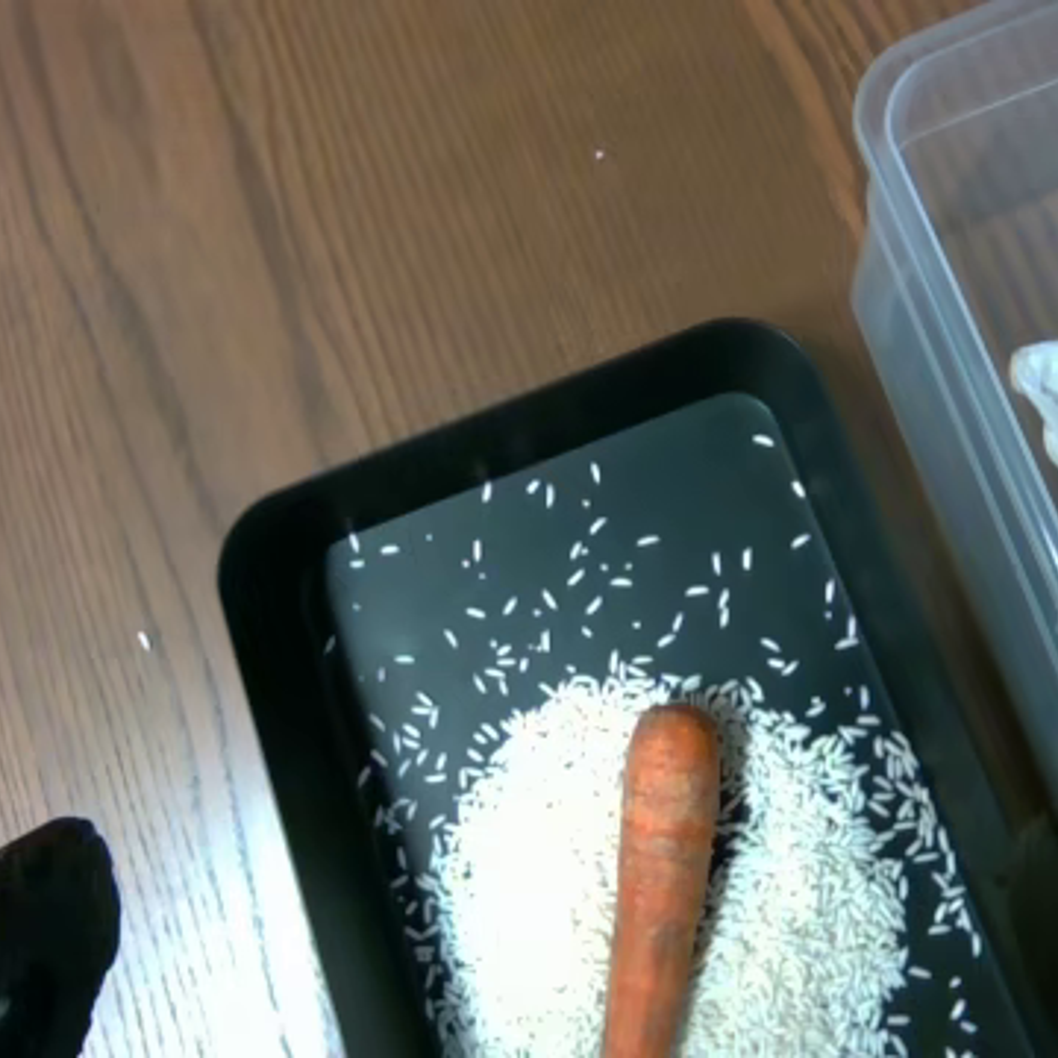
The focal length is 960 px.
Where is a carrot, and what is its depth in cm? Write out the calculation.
Pixel: (674, 774)
Opposite edges: (619, 879), (704, 886)
Size in the image = sqrt((704 - 619)**2 + (886 - 879)**2) = 85 px
Real size ~ 2.4 cm
Distance from the camera = focal length * real size / size in the image = 960 * 2.4 / 85 = 27.1 cm
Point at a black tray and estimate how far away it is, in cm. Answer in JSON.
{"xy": [342, 606], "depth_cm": 31.8}
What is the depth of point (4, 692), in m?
0.339
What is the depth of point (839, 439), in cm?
27.3
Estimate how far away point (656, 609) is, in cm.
30.2
